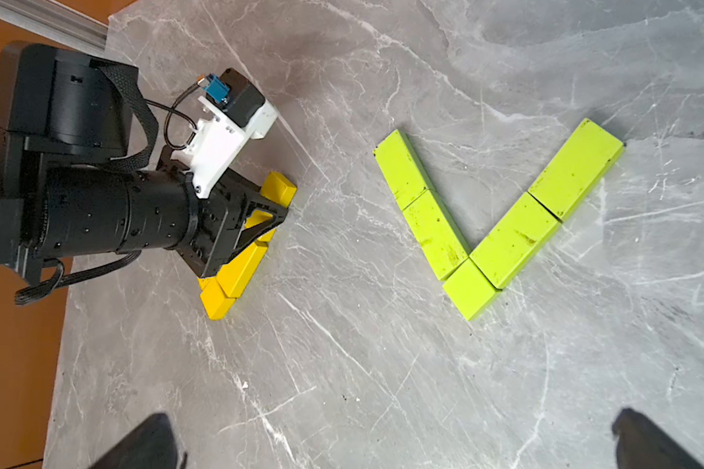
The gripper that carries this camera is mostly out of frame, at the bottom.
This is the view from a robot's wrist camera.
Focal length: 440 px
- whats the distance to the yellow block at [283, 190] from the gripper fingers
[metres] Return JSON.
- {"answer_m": 0.369}
